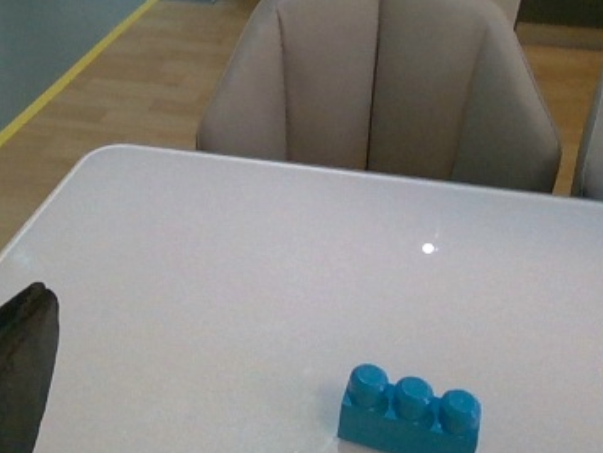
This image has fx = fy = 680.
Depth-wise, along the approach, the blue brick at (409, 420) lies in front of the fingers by 230 millimetres.
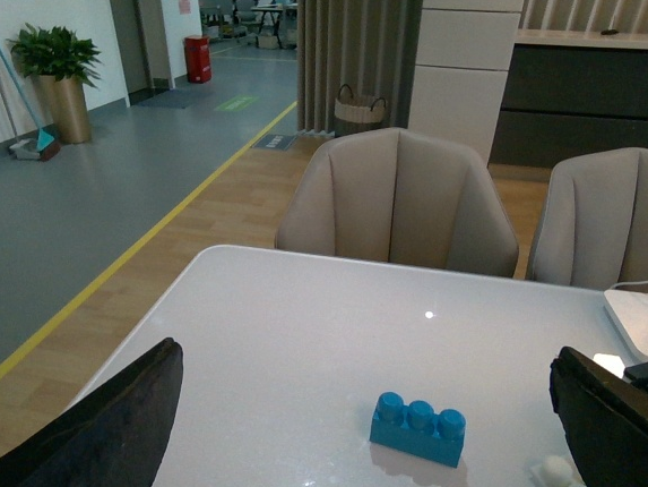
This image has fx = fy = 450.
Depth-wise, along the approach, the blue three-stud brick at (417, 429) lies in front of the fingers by 230 millimetres.
